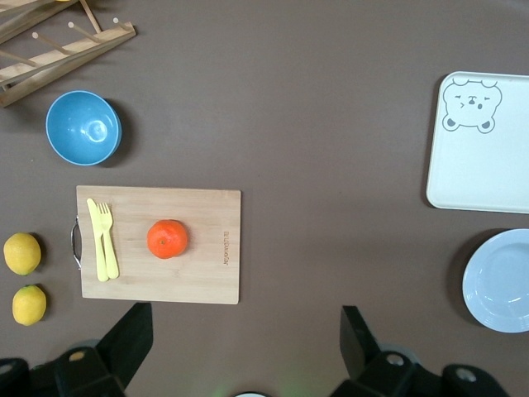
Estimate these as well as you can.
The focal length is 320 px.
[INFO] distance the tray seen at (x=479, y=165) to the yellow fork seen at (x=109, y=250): 764 millimeters
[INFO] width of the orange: 77 millimeters
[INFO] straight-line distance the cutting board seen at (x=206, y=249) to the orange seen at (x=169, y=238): 87 millimeters
